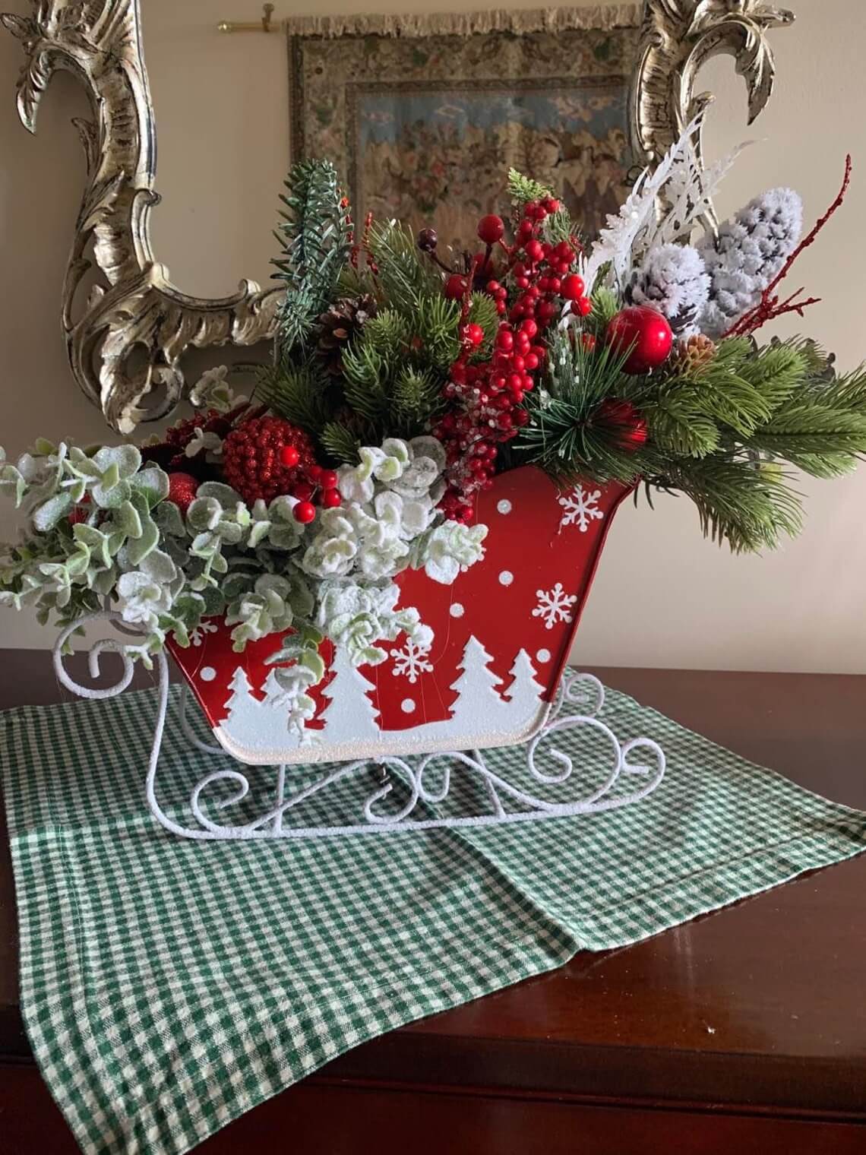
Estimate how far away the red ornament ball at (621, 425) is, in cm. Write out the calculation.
Opposite edges: (602, 404), (642, 446)
Real span: about 3.8 cm
Span in pixels = sqrt((642 - 602)^2 + (446 - 404)^2) = 58 px
Focal length: about 890 px
Depth = focal length * real span / span in pixels = 890 * 3.8 / 58 = 58.3 cm
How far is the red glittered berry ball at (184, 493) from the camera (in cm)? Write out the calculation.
Opposite edges: (184, 473), (184, 514)
Real span: about 2.6 cm
Span in pixels = 514 - 473 = 41 px
Depth = focal length * real span / span in pixels = 890 * 2.6 / 41 = 56.4 cm
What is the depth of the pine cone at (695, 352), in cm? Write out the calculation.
Opposite edges: (671, 354), (715, 353)
Real span: about 2.8 cm
Span in pixels = sqrt((715 - 671)^2 + (354 - 353)^2) = 44 px
Depth = focal length * real span / span in pixels = 890 * 2.8 / 44 = 56.6 cm
